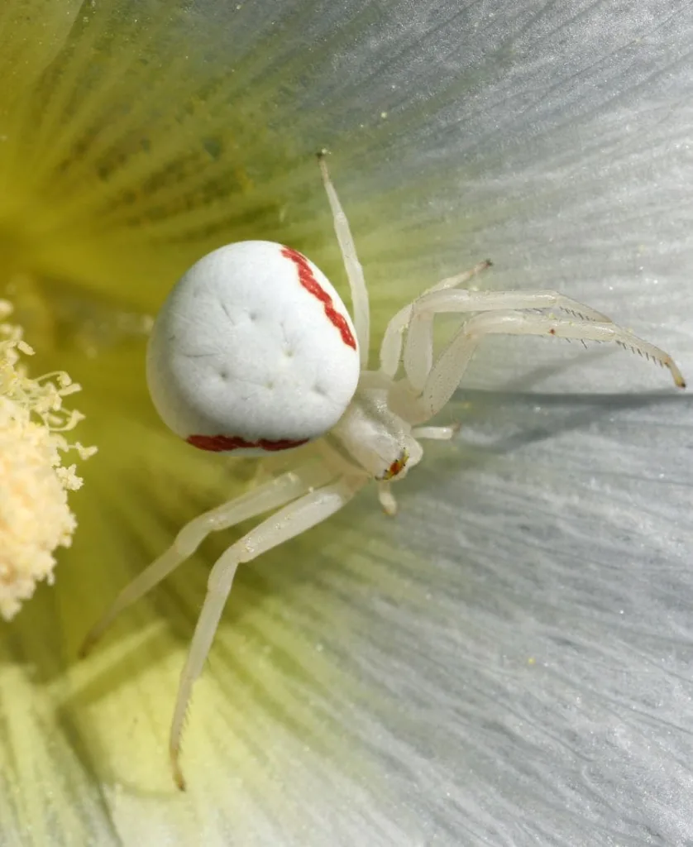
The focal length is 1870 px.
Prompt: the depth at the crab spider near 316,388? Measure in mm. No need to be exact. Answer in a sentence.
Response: The crab spider near 316,388 sits about 56 millimeters away.

